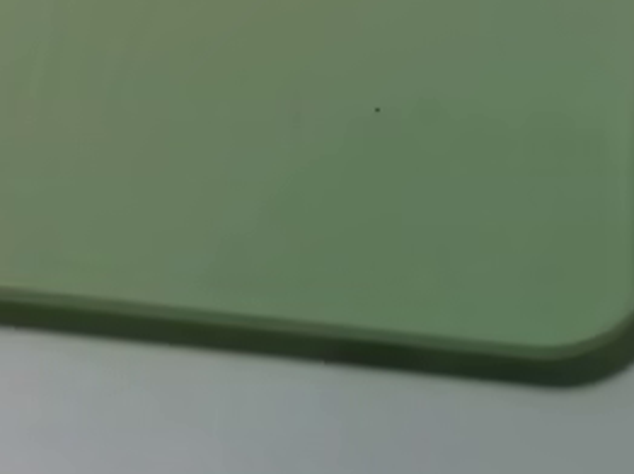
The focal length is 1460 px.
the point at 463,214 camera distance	41cm
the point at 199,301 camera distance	40cm
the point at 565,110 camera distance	43cm
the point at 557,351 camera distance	38cm
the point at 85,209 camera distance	42cm
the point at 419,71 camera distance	44cm
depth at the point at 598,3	45cm
